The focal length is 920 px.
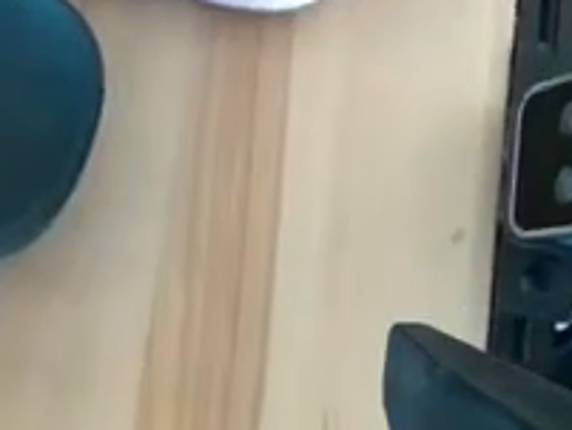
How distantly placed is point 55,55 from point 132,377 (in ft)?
0.290

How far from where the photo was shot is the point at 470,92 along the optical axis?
296mm

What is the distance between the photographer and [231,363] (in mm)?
257

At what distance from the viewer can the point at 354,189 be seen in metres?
0.277

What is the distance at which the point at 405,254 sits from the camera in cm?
28.0

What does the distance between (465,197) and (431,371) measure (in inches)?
7.75

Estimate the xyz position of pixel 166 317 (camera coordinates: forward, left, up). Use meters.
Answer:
(0.252, 0.033, -0.028)

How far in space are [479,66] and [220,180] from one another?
9.2 cm

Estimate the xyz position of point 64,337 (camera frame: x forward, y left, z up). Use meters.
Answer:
(0.243, 0.060, -0.033)

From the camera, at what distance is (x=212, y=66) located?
26.6 centimetres

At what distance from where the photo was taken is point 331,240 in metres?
0.273

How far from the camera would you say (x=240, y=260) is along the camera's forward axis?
0.859 ft

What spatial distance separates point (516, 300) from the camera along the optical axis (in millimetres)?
287

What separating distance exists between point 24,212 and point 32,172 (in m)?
0.010

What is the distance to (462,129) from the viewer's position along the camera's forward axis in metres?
0.293

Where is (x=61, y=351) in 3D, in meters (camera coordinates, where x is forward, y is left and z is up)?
(0.242, 0.061, -0.037)

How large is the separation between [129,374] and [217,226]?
0.157 feet

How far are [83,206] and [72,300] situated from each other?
2.6 centimetres
